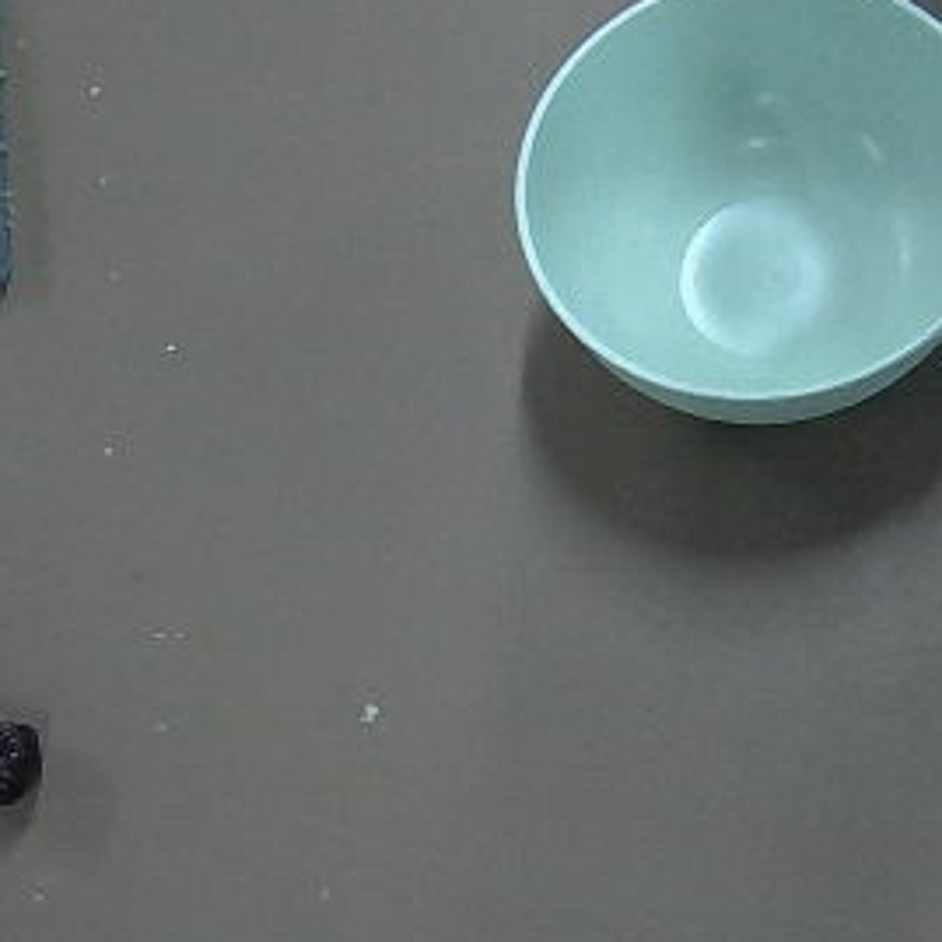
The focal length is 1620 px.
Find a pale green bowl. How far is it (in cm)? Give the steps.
Pixel: (772, 159)
Edge pixels: (597, 356), (934, 19)
Span in the image = sqrt((934 - 597)^2 + (356 - 19)^2) = 477 px
Real span: about 13.1 cm
Distance from the camera = focal length * real span / span in the image = 1620 * 13.1 / 477 = 44.5 cm
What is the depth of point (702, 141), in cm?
48.0
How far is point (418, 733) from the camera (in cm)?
46.1
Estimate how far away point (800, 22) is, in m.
0.463
